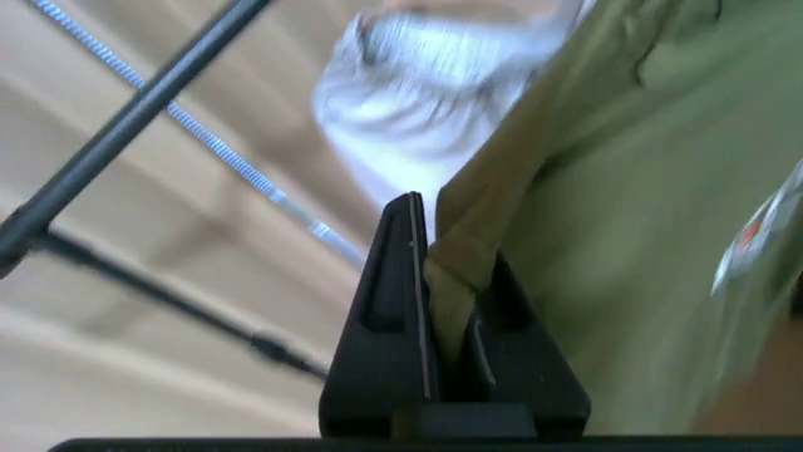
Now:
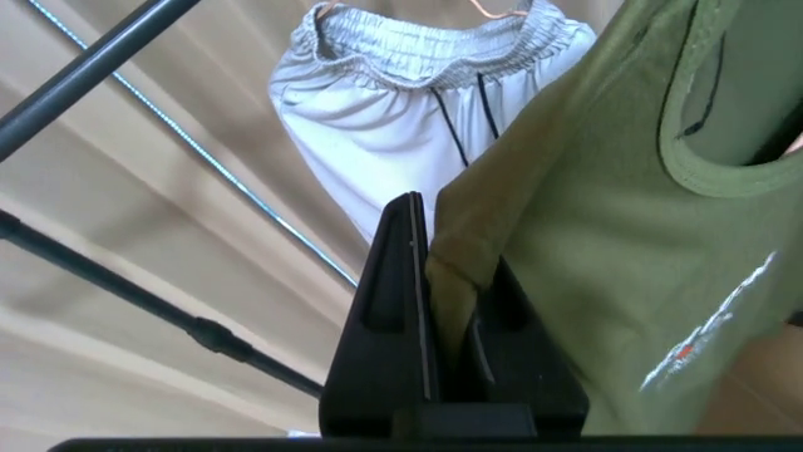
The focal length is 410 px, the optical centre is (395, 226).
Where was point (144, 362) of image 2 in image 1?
[200, 378]
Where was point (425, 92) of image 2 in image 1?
[472, 93]
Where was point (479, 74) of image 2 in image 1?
[532, 69]
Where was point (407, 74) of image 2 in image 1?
[452, 76]
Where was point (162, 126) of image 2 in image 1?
[207, 147]
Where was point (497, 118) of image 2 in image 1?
hidden
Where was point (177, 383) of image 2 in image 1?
[231, 397]
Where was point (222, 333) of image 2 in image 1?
[279, 347]
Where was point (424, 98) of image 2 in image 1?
[471, 99]
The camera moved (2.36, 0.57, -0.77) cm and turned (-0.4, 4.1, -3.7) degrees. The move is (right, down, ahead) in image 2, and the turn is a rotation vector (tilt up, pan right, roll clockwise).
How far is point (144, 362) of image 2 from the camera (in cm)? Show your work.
Match in image 1: (200, 378)
Lens distortion: small
With the camera's turn undone = (200, 378) rotated by (0.4, -4.1, 3.7) degrees = (153, 366)
Shift in x = 153 - 144 = 9 px, too small to triangulate
Depth by eye ≈ 82.6 cm
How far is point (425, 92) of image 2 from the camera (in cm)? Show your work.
Match in image 1: (472, 93)
Lens distortion: small
With the camera's turn undone = (472, 93) rotated by (0.4, -4.1, 3.7) degrees = (451, 96)
Shift in x = 451 - 425 = 26 px
Pixels from centre = 451 - 395 = 56 px
Depth = (focal length · move right - pixels from centre · move ahead) / shift = (410 · 2.36 - 56 · (-0.77)) / 26 = (967.6 - (-43.12)) / 26 = 1010.72 / 26 = 38.9 cm
